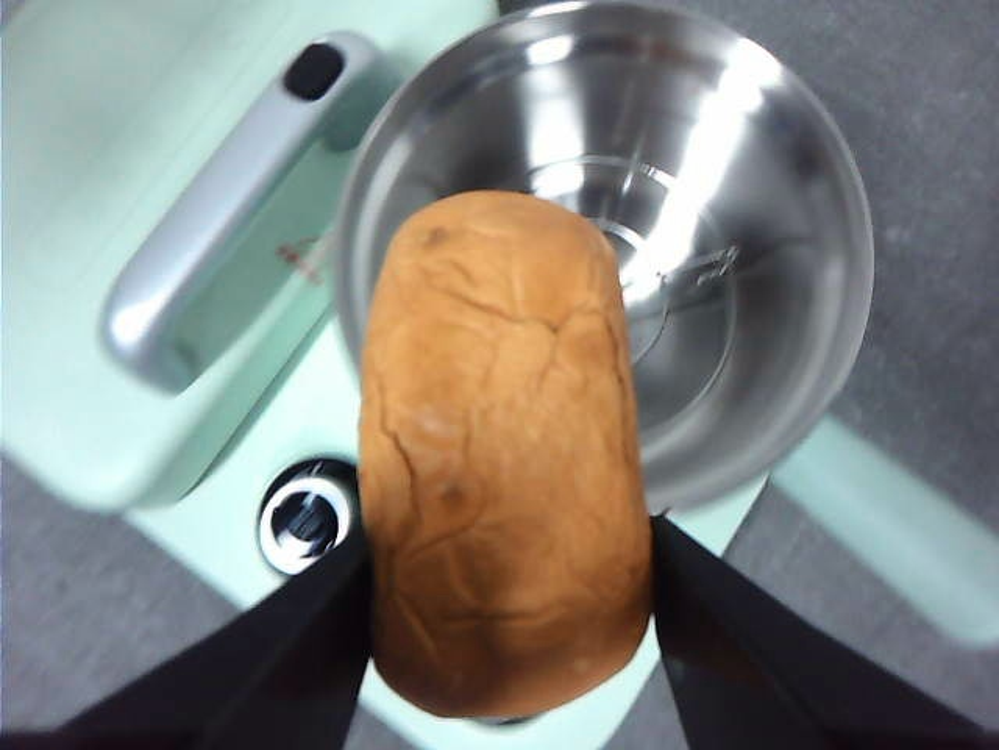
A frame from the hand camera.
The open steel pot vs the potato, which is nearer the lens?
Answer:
potato
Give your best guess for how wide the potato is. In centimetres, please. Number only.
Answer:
4
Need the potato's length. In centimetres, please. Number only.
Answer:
8
